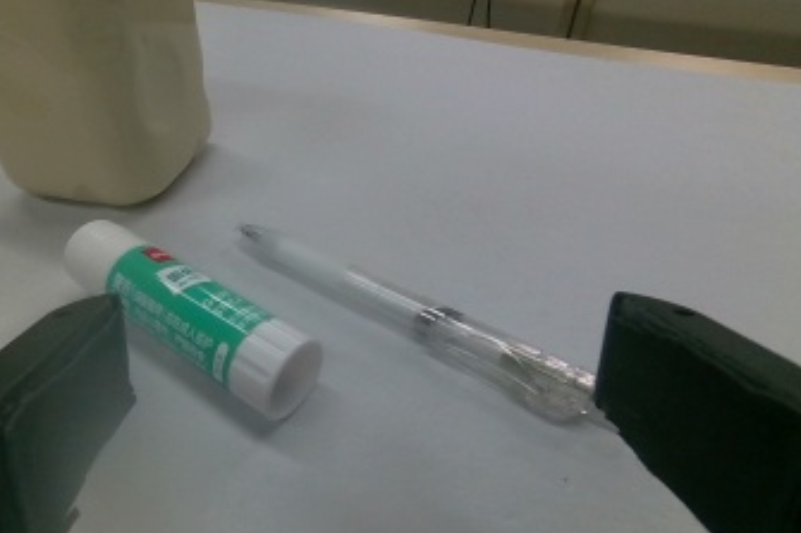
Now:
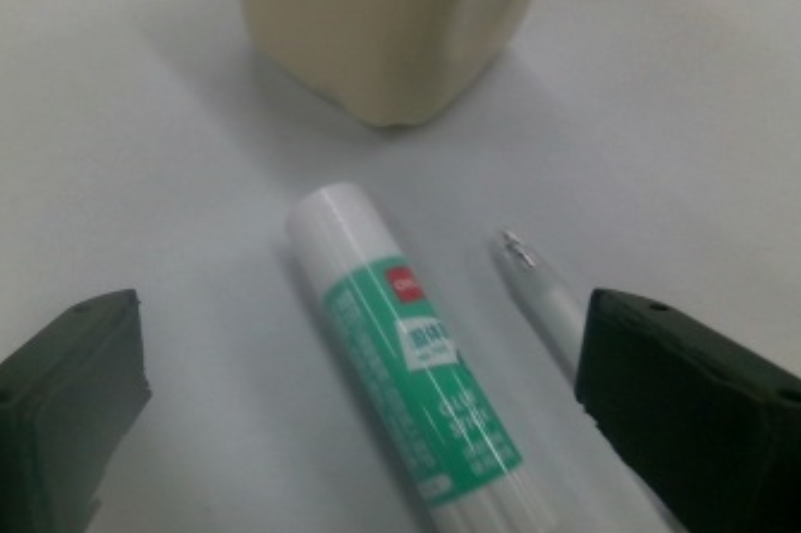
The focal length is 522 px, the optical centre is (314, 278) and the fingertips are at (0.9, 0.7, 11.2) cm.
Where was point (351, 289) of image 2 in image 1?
[119, 271]
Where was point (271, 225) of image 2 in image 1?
[61, 286]
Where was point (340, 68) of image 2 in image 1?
[81, 165]
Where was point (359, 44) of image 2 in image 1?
[84, 138]
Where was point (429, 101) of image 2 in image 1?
[154, 171]
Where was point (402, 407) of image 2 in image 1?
[179, 320]
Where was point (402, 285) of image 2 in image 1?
[157, 255]
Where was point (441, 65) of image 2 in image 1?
[148, 139]
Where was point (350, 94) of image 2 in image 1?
[97, 183]
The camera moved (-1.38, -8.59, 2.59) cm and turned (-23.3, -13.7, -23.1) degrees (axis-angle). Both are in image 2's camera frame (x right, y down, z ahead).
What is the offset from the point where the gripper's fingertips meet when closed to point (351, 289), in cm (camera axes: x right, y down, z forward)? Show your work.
In image 1: (119, 271)
Lens distortion: small
Corrected for the turn = (119, 271) rotated by (23.3, 13.7, 23.1) degrees = (300, -2)
Disparity in y = -2 - 289 = -291 px
Pixels from centre = -2 - 278 = -280 px
Depth = (focal length * move down - pixels from centre * move ahead) / disparity = (522 * (-8.59) - (-280) * 2.59) / (-291) = (-4483.98 - (-725.2)) / (-291) = -3758.78 / (-291) = 12.9 cm
Right of the camera = (x - centre x) * depth / focal length = (351 - 314) * 12.9 / 522 = 0.9 cm
Down from the camera = (y - centre y) * depth / focal length = (289 - 278) * 12.9 / 522 = 0.3 cm
Offset = (right, down, depth) - fingertips = (0.9, 0.3, 12.9) - (0.9, 0.7, 11.2) = (0.0, -0.4, 1.7) cm
Is that point where the fingertips would close? no
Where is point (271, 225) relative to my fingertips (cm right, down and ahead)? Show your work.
In image 1: (61, 286)
Lens distortion: small
Corrected for the turn = (61, 286) rotated by (23.3, 13.7, 23.1) degrees = (241, -6)
Disparity in y = -6 - 225 = -231 px
Pixels from centre = -6 - 278 = -284 px
Depth = (focal length * move down - pixels from centre * move ahead) / disparity = (522 * (-8.59) - (-284) * 2.59) / (-231) = (-4483.98 - (-735.56)) / (-231) = -3748.42 / (-231) = 16.2 cm
Right of the camera = (x - centre x) * depth / focal length = (271 - 314) * 16.2 / 522 = -1.3 cm
Down from the camera = (y - centre y) * depth / focal length = (225 - 278) * 16.2 / 522 = -1.6 cm
Offset = (right, down, depth) - fingertips = (-1.3, -1.6, 16.2) - (0.9, 0.7, 11.2) = (-2.2, -2.3, 5.0) cm
Is that point where the fingertips would close? no
